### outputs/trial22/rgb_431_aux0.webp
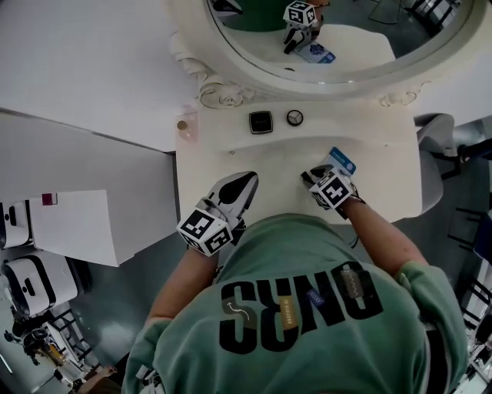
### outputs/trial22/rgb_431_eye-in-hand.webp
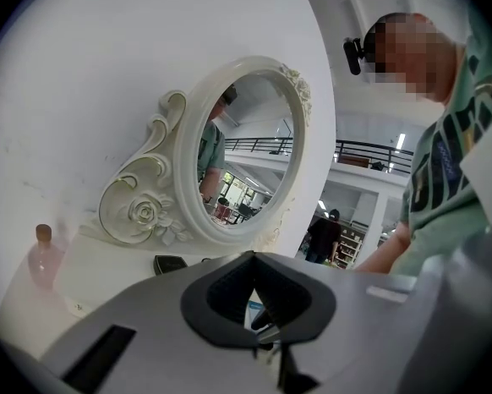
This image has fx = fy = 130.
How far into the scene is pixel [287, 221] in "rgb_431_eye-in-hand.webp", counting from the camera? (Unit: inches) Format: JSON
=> {"value_in": 26.4}
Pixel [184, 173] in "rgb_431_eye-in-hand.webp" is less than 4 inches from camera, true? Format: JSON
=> {"value": false}
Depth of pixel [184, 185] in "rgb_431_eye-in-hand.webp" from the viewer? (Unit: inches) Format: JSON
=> {"value_in": 9.7}
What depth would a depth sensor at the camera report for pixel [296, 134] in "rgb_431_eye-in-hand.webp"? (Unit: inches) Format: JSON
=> {"value_in": 21.6}
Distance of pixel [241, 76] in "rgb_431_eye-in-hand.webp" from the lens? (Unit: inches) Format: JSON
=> {"value_in": 9.5}
